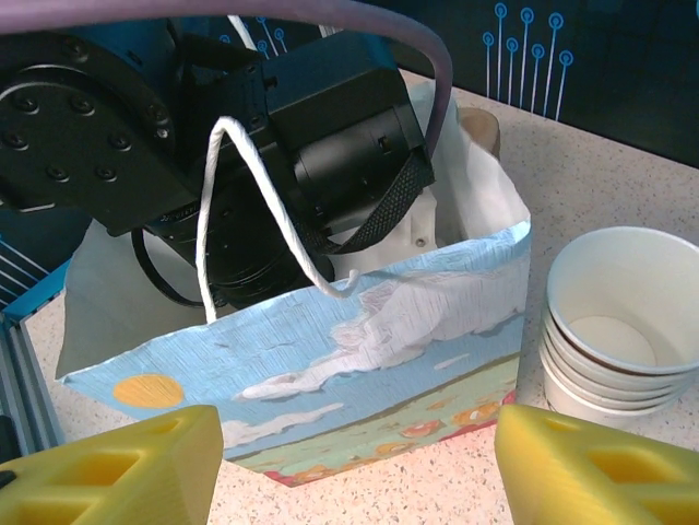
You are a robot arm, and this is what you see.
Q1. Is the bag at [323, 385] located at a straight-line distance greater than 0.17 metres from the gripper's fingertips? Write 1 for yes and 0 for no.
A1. 0

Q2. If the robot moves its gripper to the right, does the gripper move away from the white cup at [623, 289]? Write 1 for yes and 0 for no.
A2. 0

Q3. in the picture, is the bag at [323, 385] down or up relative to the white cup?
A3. down

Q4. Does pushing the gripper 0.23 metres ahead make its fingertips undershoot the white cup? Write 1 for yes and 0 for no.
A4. 0

